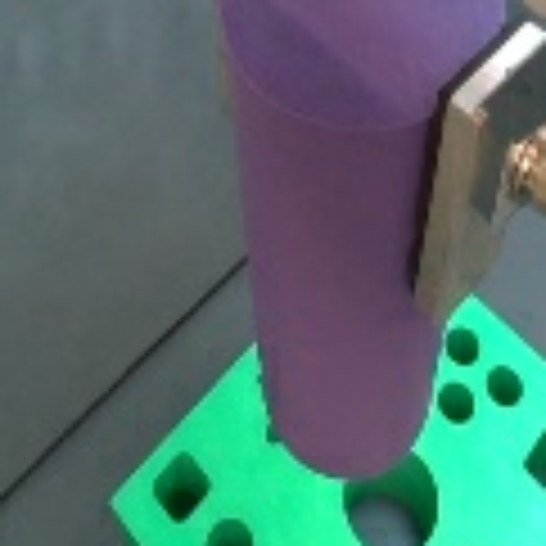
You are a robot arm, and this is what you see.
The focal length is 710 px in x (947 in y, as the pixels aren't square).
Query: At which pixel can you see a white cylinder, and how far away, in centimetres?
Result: I don't see the white cylinder anywhere in the frame.
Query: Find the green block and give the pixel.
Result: (x=200, y=516)
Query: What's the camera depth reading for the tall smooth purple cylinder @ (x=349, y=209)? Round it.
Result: 12 centimeters
